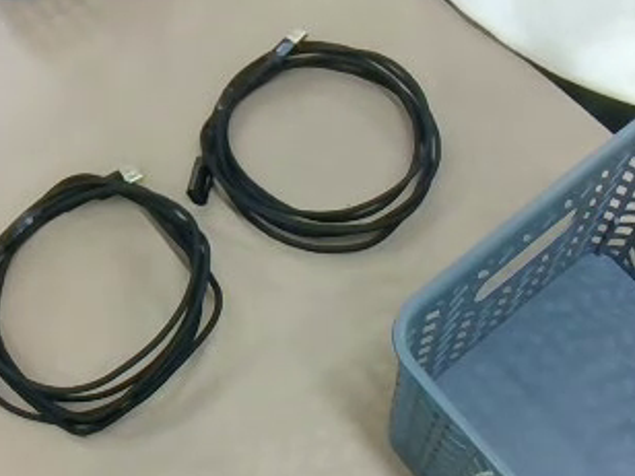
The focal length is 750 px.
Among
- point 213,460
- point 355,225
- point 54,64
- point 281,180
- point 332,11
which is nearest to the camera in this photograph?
point 213,460

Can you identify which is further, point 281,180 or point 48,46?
point 48,46

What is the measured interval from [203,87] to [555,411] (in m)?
0.338

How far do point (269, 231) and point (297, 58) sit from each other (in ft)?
0.490

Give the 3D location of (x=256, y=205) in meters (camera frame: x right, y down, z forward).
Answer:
(-0.039, -0.021, 0.480)

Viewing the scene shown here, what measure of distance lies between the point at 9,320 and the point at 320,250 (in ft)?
0.669

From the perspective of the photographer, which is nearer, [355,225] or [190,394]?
[190,394]

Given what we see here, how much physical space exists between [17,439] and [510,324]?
30.7 centimetres

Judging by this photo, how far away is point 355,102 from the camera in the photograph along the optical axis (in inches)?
21.54

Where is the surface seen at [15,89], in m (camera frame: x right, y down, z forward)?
(-0.236, -0.121, 0.551)

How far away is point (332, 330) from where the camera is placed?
1.472ft

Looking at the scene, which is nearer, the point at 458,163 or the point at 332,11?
the point at 458,163

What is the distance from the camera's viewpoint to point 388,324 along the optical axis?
1.483 ft

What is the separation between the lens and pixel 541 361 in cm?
43.9

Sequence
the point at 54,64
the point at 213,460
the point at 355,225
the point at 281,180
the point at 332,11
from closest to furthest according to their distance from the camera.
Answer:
the point at 213,460 → the point at 355,225 → the point at 281,180 → the point at 54,64 → the point at 332,11

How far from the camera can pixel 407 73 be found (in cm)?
53.4

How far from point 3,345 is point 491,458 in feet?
1.001

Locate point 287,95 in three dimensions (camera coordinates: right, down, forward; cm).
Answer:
(-2.1, -10.6, 54.8)

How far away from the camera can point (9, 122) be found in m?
0.532

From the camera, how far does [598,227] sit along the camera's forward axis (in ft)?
1.478

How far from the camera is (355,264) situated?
0.474 meters

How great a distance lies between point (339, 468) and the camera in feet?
1.322

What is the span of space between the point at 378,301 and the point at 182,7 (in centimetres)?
31.1
